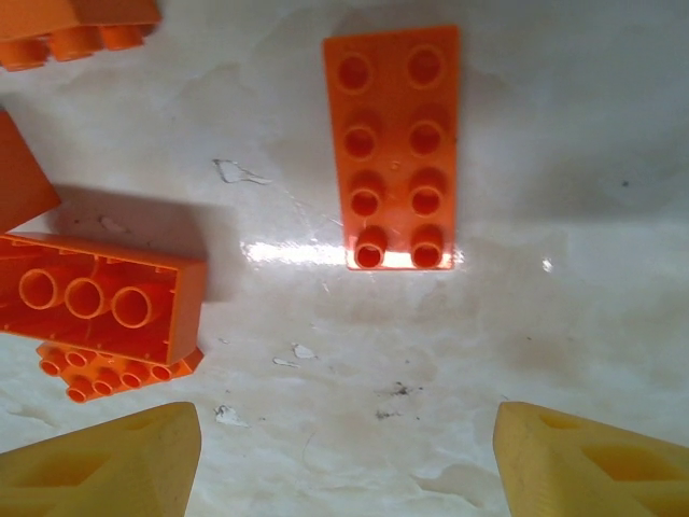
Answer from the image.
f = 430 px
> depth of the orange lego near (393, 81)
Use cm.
10.0
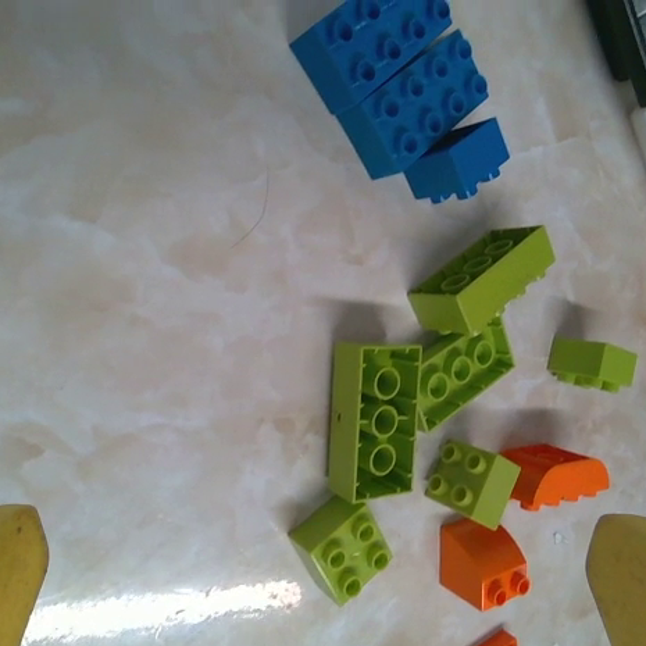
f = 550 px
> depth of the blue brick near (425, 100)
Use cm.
22.4
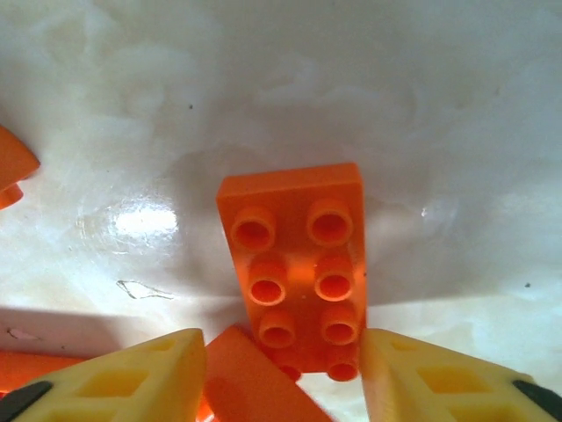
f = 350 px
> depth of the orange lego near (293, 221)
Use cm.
7.6
